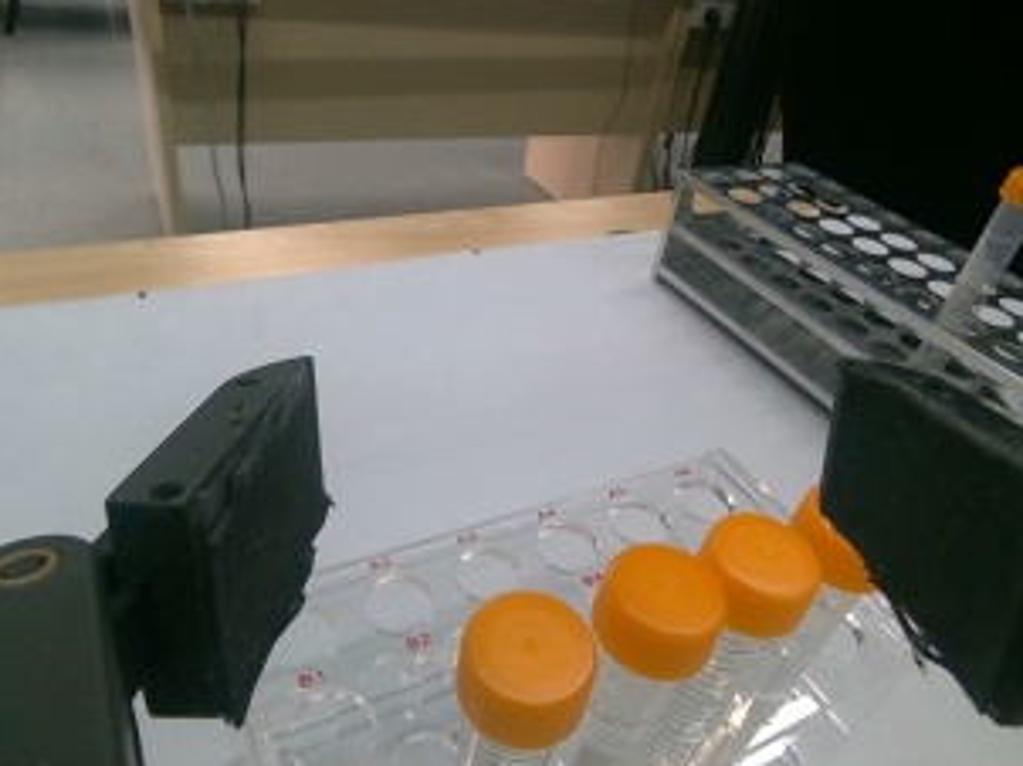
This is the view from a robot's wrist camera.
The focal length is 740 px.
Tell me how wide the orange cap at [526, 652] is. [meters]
0.020 m
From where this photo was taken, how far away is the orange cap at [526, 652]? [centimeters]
10.9 cm
